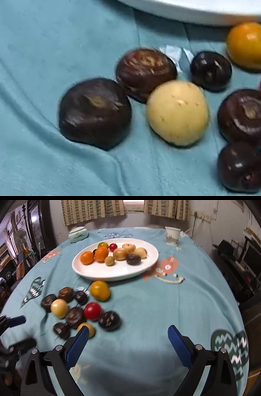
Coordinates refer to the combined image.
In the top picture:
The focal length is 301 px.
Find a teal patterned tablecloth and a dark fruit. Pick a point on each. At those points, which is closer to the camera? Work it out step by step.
Teal patterned tablecloth: at (24, 13), depth ≈ 24.7 cm
Dark fruit: at (95, 113), depth ≈ 16.5 cm
Depths: 16.5 < 24.7
Answer: dark fruit
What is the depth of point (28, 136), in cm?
17.2
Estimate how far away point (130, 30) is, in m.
0.24
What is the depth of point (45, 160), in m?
0.16
